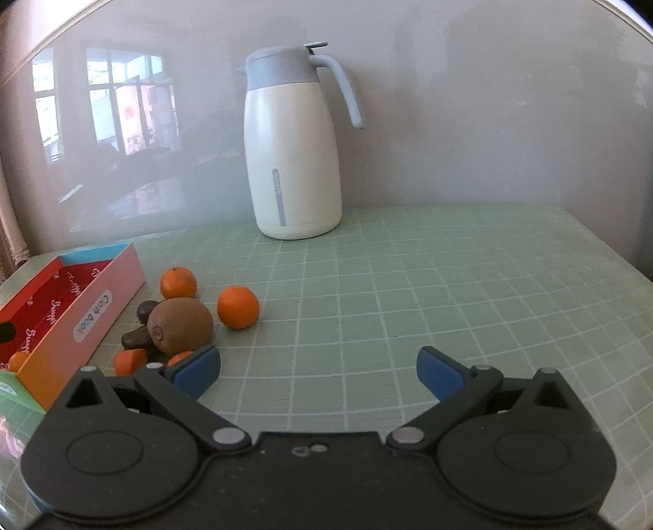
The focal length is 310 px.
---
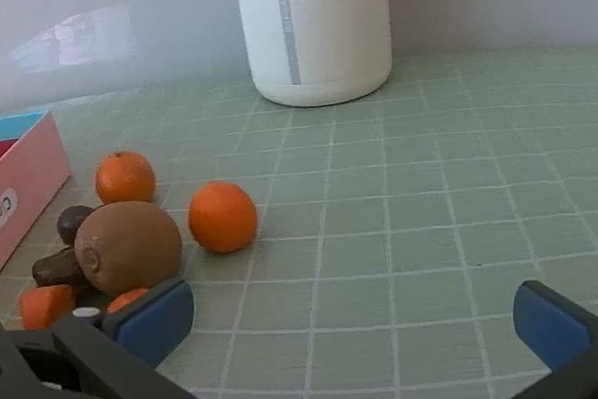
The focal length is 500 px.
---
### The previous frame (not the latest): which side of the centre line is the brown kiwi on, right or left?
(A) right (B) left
(B)

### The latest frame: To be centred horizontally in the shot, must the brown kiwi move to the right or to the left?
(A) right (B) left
(A)

